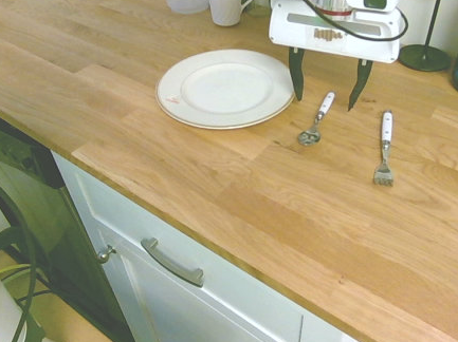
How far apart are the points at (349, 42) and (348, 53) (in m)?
0.02
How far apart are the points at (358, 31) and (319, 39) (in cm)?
5.8
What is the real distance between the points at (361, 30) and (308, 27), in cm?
7.8
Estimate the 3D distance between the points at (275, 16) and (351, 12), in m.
0.12
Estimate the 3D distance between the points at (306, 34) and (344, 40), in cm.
5.8
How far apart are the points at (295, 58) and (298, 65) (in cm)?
1.3
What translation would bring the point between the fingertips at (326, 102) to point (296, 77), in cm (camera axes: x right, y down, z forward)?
-5.0, -4.1, -1.4
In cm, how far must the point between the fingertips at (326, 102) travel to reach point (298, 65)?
8.0
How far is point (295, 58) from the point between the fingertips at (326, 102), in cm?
9.3
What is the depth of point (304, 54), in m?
0.66
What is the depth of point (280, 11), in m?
0.63
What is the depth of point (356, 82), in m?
0.64
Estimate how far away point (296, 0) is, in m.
0.61
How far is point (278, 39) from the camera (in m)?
0.65
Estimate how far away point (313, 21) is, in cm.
61.6
